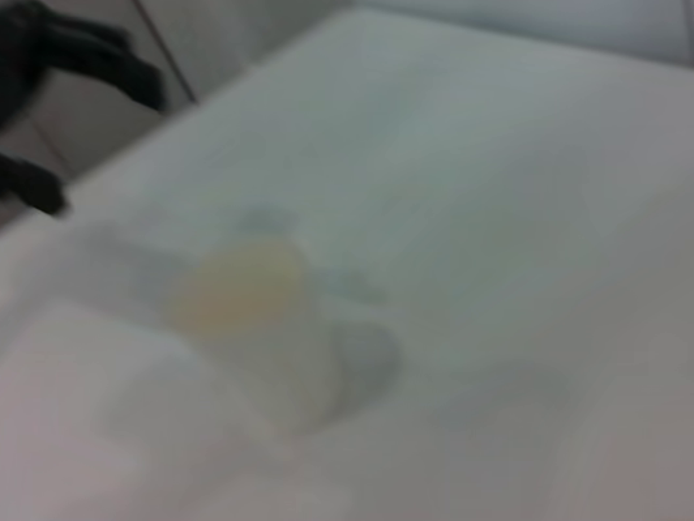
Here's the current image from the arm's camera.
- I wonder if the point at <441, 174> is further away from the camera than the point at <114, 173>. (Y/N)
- N
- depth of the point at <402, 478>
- 14.4 inches
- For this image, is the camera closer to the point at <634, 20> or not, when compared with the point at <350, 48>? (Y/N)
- Y
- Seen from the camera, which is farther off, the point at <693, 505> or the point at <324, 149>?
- the point at <324, 149>
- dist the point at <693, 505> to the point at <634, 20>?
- 14.5 inches
